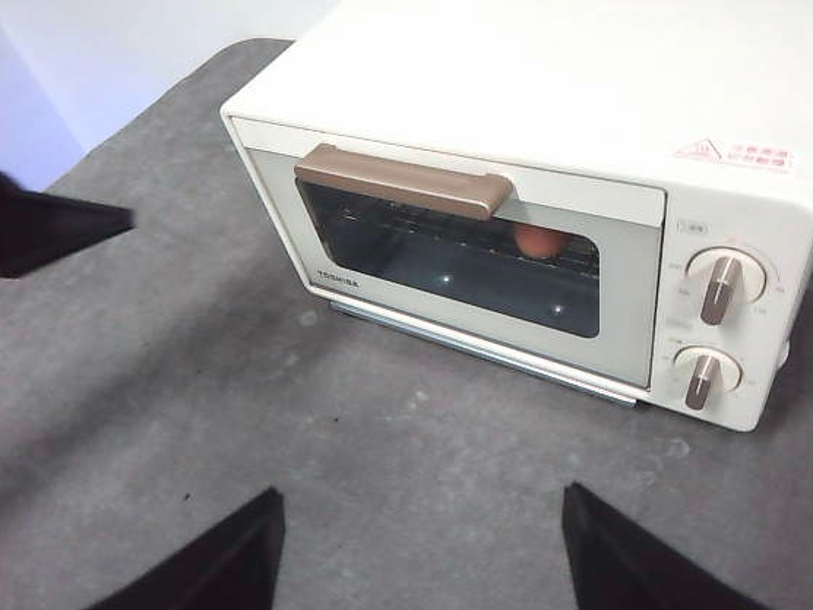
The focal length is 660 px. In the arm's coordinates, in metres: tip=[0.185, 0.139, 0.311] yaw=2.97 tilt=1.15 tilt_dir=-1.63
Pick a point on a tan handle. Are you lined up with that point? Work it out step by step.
Tan handle: pixel (423, 186)
Spot straight below the gripper: below the picture
Error right in the picture: about -0.020 m
Error up in the picture: about 0.249 m
Picture right, in the arm's axes = (cos(yaw), sin(yaw)) = (cos(2.97), sin(2.97)) = (-0.985, 0.171)
Picture up, in the arm's axes = (-sin(yaw), cos(yaw)) = (-0.171, -0.985)
Move = error right * picture right + error up * picture up = -0.020 * (-0.985, 0.171) + 0.249 * (-0.171, -0.985) = (-0.023, -0.249) m
Target = tip + move = (0.185, 0.139) + (-0.023, -0.249) = (0.162, -0.110) m
Length of the move = sqrt((-0.023)^2 + (-0.249)^2) = 0.250 m
Lined up (within 0.02 m)? 0.250 >= 0.02, so no
